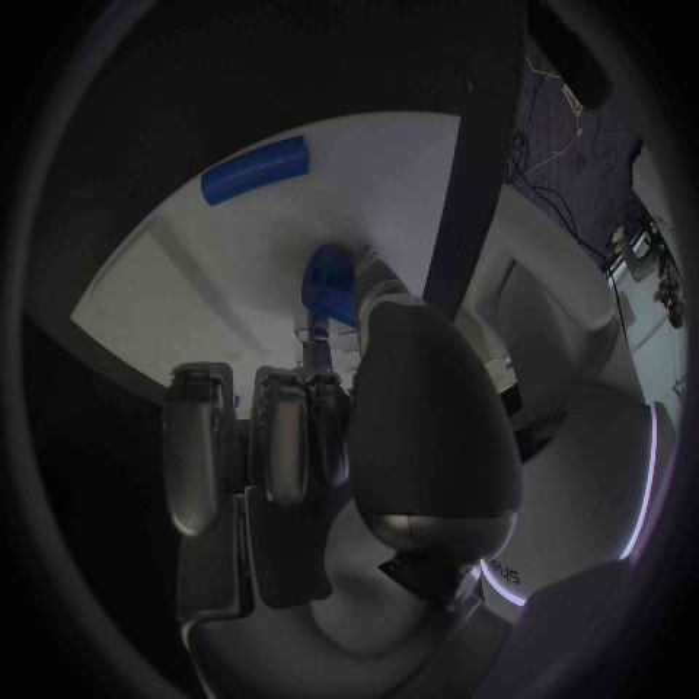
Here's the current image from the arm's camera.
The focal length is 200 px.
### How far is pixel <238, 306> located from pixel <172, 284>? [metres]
0.055 metres

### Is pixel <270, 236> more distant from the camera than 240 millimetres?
no

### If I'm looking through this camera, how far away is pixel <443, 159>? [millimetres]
79 millimetres

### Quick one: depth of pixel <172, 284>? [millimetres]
108 millimetres

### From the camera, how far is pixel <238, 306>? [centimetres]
14.4 centimetres

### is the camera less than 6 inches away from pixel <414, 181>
yes

